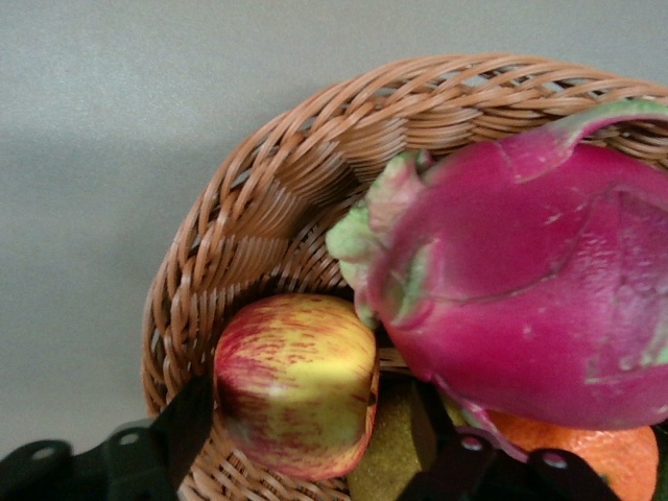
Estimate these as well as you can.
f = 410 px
Which is farther away in this picture, the surface at x=447, y=163 or the brownish fruit at x=390, y=459? Answer in a sentence.
Answer:
Comparing the surface at x=447, y=163 with the brownish fruit at x=390, y=459, the object at greater depth is the brownish fruit at x=390, y=459.
Which is farther away in this picture, the apple at x=296, y=384 or the surface at x=21, y=476? Answer in a sentence.
Answer:
Comparing the apple at x=296, y=384 with the surface at x=21, y=476, the object at greater depth is the apple at x=296, y=384.
Between the apple at x=296, y=384 and the brownish fruit at x=390, y=459, what's the distance? Answer in a sentence.
Answer:
The distance of the apple at x=296, y=384 from the brownish fruit at x=390, y=459 is about 2.8 inches.
Along the viewing direction, how far away is the surface at x=565, y=175? Answer in a sentence.
Answer:
Seen from the camera, the surface at x=565, y=175 lies at a depth of 4.3 inches.
Find the distance between the surface at x=521, y=303 and the camera. Answer in a sentence.
Answer:
In camera coordinates, the surface at x=521, y=303 has a depth of 4.0 inches.
